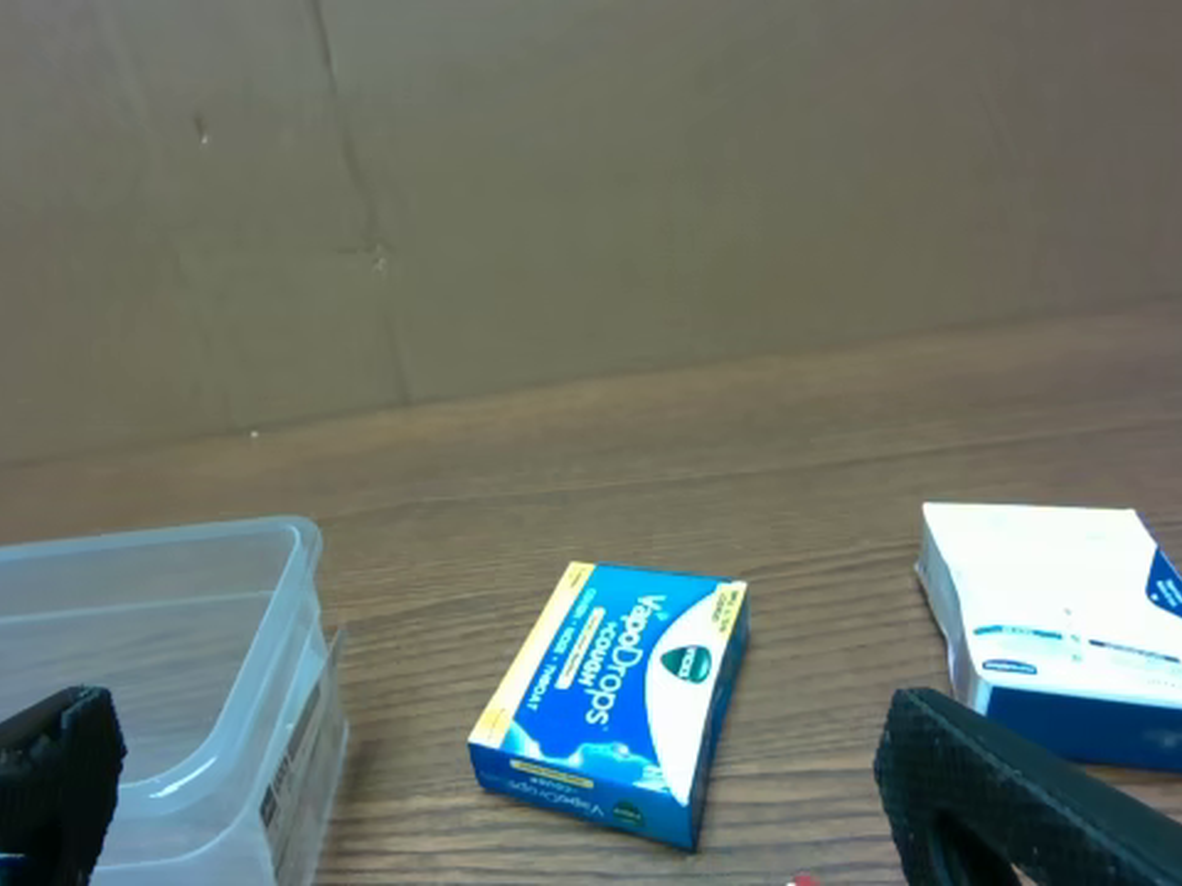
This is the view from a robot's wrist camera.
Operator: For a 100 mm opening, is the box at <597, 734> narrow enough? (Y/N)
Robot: Y
